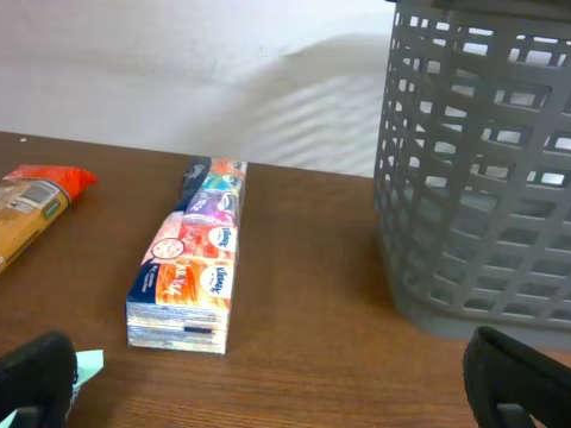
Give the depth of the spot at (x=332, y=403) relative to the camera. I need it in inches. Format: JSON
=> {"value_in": 10.7}
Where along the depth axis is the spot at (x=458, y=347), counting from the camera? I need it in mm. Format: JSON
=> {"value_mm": 330}
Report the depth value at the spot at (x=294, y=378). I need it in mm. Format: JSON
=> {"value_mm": 285}
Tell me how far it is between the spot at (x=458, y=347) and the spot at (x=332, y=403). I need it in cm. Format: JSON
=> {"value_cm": 13.1}
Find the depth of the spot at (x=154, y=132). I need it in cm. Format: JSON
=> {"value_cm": 60.9}
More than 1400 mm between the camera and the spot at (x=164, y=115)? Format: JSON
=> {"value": false}
